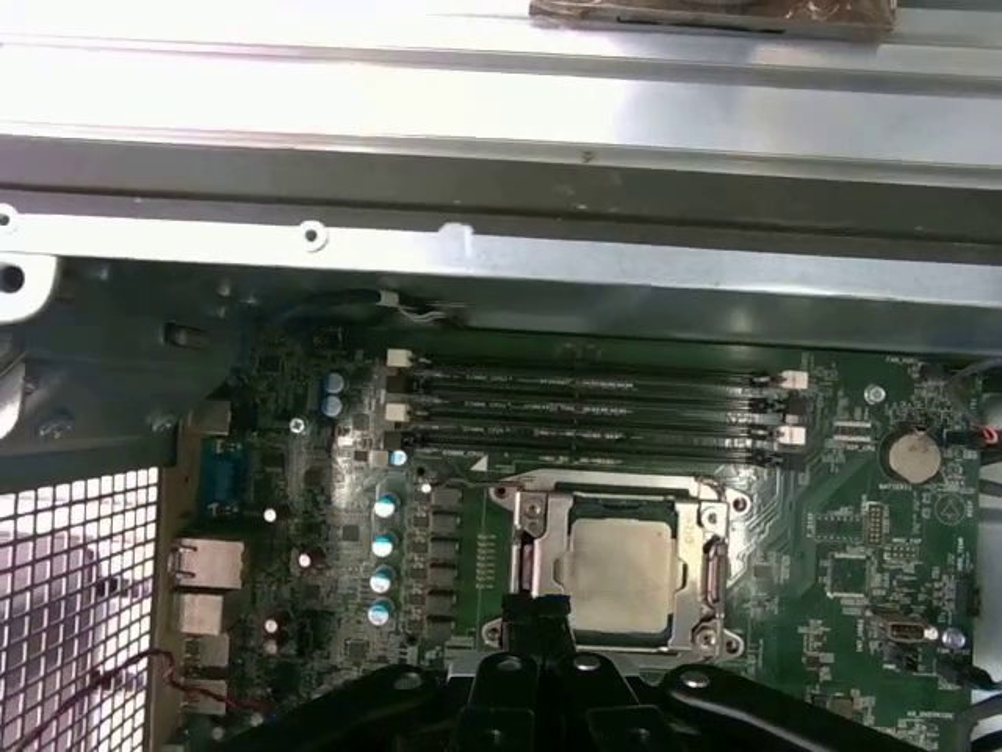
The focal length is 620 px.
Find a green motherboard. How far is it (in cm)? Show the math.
Pixel: (753, 509)
Edges: (232, 511), (974, 555)
Size in the image = sqrt((974 - 232)^2 + (555 - 511)^2) = 743 px
Actual size: about 29.4 cm
Depth = focal length * actual size / size in the image = 620 * 29.4 / 743 = 24.5 cm
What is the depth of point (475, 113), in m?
0.274
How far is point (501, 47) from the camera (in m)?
0.274
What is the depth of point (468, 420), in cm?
24.5
